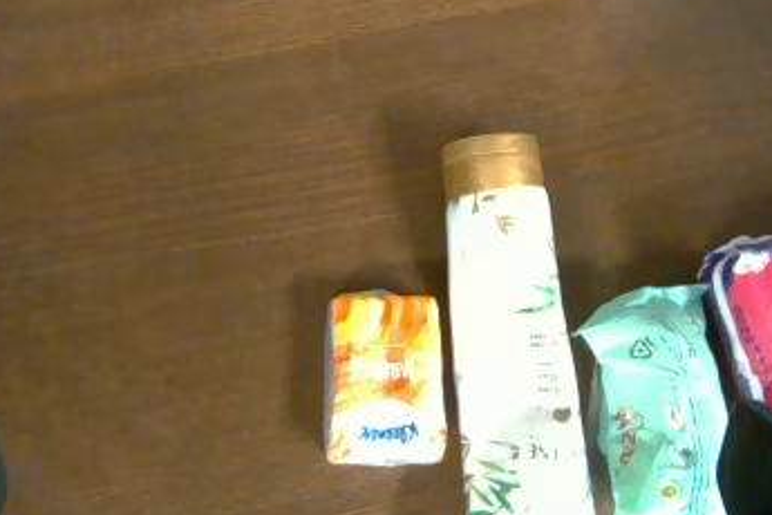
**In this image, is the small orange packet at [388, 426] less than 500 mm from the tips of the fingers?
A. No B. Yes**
B

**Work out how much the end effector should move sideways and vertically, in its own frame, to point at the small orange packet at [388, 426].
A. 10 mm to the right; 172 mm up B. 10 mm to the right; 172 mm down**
B

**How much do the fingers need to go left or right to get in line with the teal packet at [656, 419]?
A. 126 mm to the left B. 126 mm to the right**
B

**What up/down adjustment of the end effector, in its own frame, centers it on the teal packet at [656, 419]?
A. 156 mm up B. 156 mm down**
B

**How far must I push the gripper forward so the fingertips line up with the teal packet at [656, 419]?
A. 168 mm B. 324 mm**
A

